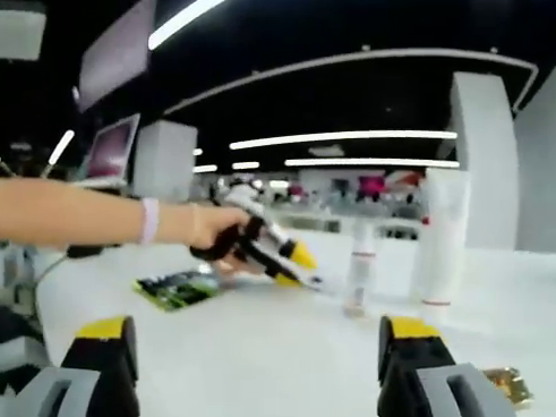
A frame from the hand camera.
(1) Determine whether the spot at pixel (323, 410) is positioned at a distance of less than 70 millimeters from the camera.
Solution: no
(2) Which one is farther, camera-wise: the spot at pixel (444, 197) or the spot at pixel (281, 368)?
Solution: the spot at pixel (444, 197)
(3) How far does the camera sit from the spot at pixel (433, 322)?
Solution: roughly 222 millimeters
